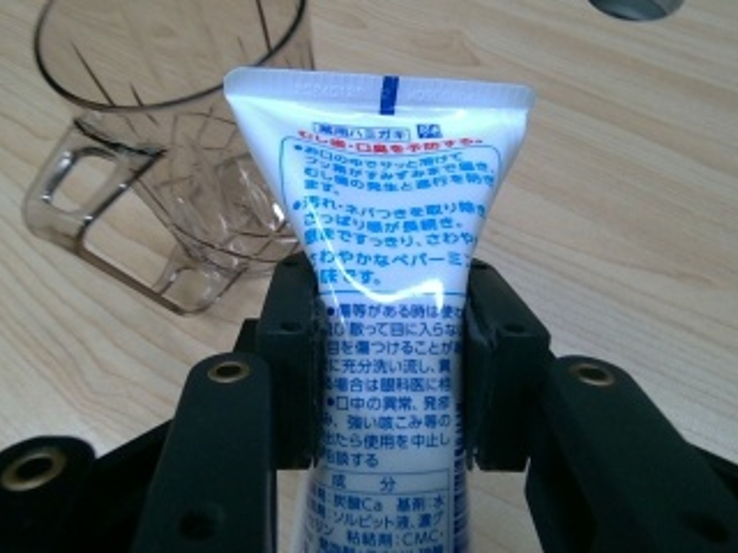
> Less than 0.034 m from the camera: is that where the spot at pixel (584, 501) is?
No.
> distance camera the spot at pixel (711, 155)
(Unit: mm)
Approx. 225 mm.
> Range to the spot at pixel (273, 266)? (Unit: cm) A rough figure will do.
Approx. 21 cm.
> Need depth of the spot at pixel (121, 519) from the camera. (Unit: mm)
Approx. 60 mm.
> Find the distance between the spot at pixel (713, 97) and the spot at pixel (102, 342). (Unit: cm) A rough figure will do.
Approx. 29 cm.
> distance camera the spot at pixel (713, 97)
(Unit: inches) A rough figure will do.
Approx. 9 in.
